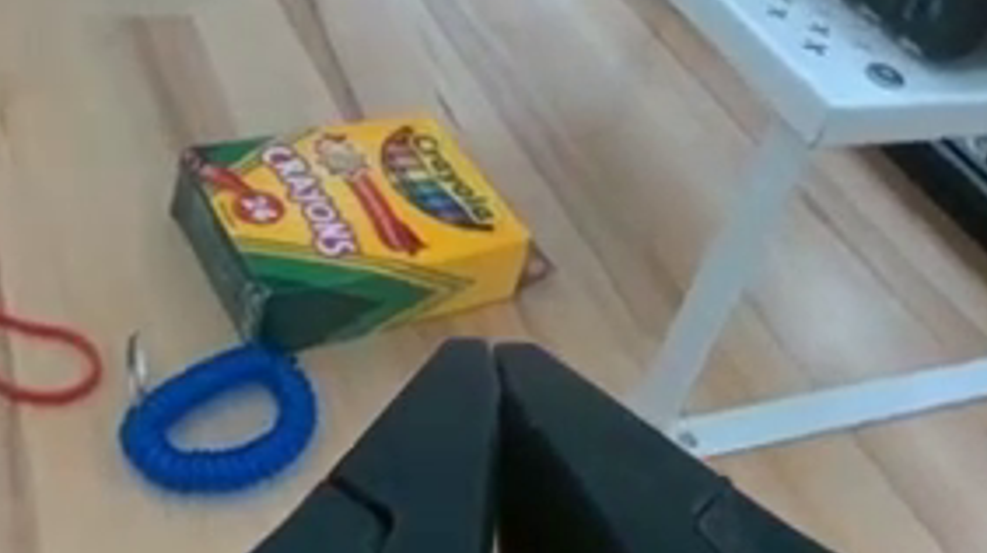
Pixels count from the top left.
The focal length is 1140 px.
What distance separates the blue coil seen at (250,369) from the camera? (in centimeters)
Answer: 33.0 cm
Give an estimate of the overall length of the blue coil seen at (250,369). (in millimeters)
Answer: 54 mm
